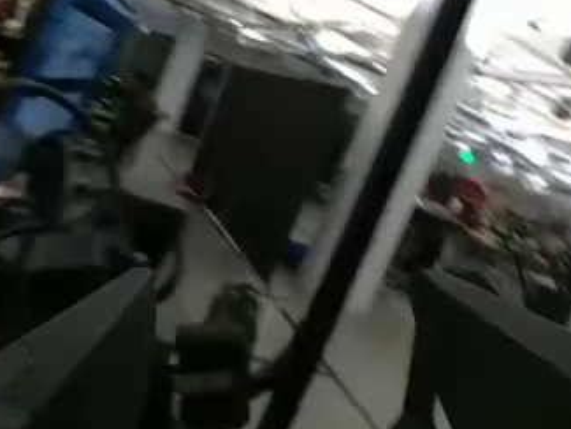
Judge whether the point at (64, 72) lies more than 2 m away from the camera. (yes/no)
no

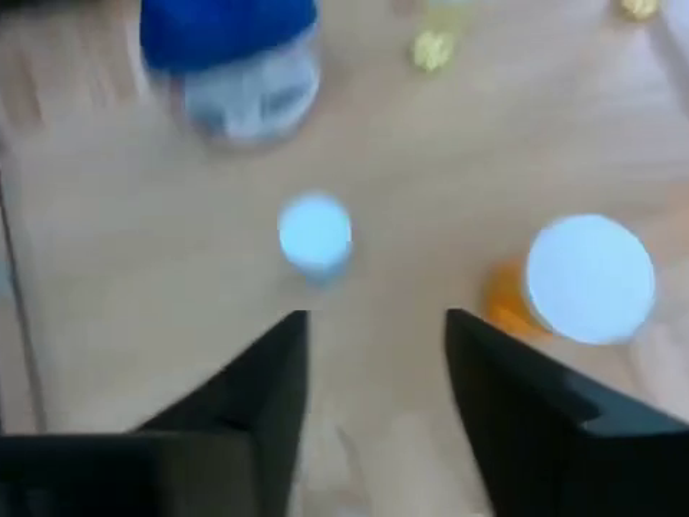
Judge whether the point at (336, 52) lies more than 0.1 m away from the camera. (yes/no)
yes

